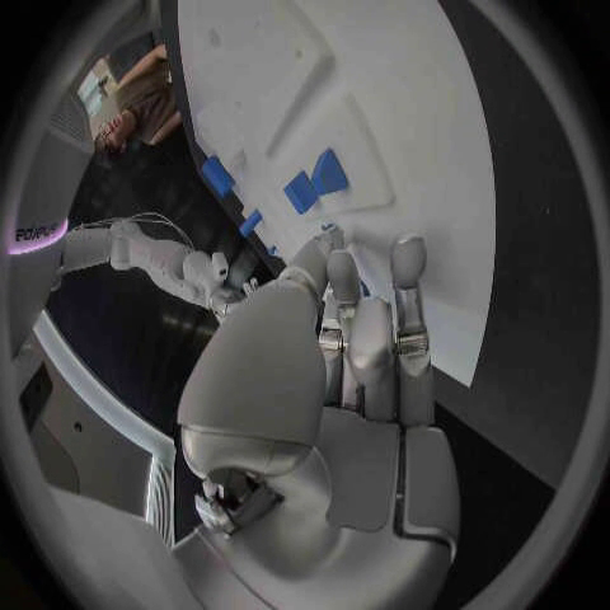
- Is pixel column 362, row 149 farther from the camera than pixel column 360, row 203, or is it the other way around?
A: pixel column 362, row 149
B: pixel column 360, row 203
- B
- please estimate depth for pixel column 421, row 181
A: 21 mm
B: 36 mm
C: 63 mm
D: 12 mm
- C
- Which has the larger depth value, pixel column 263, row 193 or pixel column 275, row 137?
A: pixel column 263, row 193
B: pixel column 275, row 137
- A
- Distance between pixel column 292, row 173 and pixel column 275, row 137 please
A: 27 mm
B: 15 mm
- A
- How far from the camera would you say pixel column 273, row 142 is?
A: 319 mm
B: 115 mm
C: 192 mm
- B
